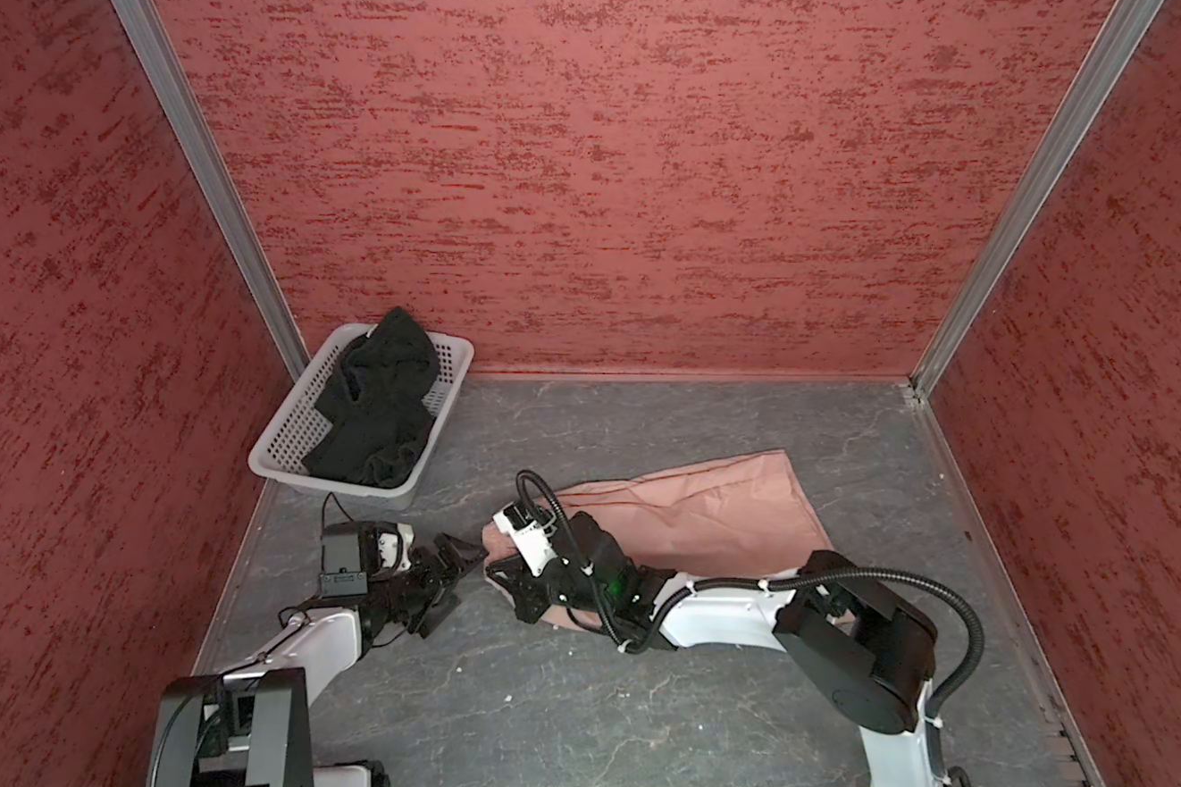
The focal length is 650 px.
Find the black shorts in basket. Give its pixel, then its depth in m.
(388, 372), 1.108 m
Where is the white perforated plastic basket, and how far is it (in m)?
(452, 354), 1.163 m
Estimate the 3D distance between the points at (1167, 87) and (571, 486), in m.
0.905
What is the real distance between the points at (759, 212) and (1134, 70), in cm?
47.2
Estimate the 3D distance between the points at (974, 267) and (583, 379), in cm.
69.2
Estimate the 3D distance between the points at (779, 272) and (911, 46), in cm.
35.1
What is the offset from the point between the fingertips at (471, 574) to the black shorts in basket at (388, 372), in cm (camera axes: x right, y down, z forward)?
-17.8, -30.5, 19.8
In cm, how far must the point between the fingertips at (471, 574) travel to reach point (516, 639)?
11.1
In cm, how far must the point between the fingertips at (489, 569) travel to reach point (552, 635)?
14.0
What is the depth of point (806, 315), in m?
1.157
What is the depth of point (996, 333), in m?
1.072
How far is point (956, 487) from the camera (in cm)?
114.7
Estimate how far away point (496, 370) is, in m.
1.264
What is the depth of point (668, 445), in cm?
113.8
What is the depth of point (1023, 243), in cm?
100.8
